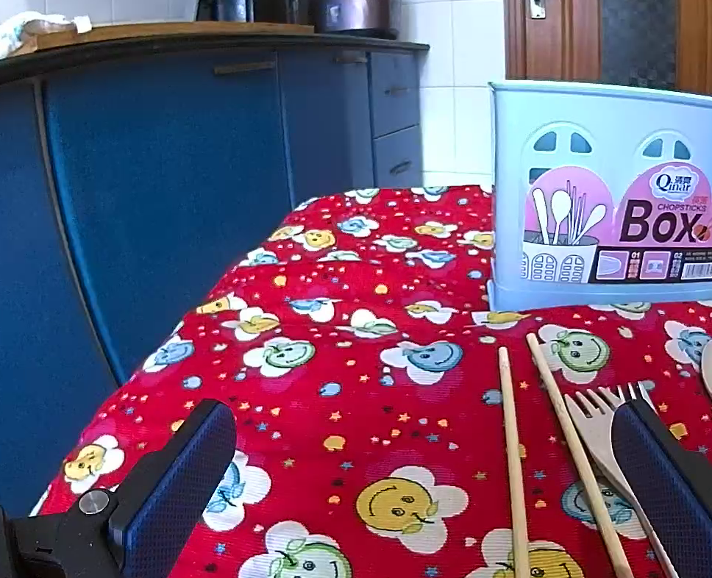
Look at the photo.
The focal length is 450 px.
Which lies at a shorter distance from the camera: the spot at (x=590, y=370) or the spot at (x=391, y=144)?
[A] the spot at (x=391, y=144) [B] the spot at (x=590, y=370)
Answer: [B] the spot at (x=590, y=370)
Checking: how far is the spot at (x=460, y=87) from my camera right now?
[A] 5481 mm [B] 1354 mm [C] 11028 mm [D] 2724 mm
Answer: [B] 1354 mm
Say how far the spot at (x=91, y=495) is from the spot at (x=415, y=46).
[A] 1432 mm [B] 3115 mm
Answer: [A] 1432 mm
